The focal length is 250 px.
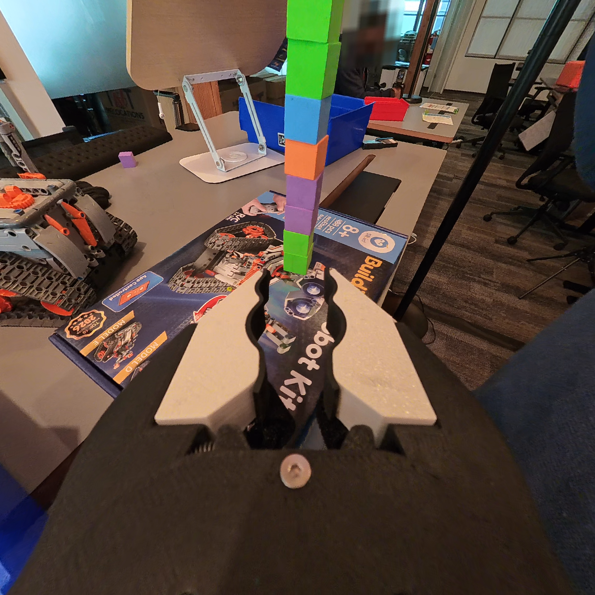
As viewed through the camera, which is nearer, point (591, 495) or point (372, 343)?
point (372, 343)

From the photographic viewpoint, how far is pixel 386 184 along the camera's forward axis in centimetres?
55.5

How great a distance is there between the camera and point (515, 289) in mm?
1891

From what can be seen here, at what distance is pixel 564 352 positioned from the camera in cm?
15.6

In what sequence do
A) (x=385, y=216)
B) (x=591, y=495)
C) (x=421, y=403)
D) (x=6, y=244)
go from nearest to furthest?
(x=421, y=403)
(x=591, y=495)
(x=6, y=244)
(x=385, y=216)

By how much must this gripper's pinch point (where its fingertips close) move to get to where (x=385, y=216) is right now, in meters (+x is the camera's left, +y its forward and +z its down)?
(-0.164, 0.314, -0.136)

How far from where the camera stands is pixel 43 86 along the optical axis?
4.771ft

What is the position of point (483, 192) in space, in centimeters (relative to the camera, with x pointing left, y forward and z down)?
(-222.7, 299.2, -126.1)

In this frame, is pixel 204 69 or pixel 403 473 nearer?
pixel 403 473

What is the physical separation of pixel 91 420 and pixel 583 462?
336 millimetres

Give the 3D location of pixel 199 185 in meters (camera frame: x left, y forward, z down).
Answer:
(0.206, 0.526, -0.236)

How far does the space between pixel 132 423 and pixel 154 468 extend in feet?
0.05

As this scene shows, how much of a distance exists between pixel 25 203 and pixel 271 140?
55.7 cm

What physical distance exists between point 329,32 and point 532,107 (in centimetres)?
604.3

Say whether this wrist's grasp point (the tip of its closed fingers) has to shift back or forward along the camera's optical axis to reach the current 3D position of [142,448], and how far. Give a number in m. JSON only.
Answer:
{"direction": "back", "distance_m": 0.095}

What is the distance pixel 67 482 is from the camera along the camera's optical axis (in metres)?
0.05

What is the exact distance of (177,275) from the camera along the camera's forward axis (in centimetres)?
25.9

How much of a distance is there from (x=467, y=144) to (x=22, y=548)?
5.64 metres

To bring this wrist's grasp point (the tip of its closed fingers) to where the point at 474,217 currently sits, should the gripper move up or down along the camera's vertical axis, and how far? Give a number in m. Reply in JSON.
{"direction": "up", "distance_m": 0.815}

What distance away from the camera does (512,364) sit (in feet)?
0.66

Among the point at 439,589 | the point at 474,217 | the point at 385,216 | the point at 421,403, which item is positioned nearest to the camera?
the point at 439,589

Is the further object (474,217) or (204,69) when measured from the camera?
(474,217)

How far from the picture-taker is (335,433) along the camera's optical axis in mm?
167

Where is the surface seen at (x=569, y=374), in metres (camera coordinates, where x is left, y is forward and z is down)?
(-0.158, 0.145, 0.045)

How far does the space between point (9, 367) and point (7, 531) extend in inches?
7.85

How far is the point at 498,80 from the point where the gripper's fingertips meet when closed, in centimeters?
515.0

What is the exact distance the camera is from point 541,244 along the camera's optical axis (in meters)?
2.31
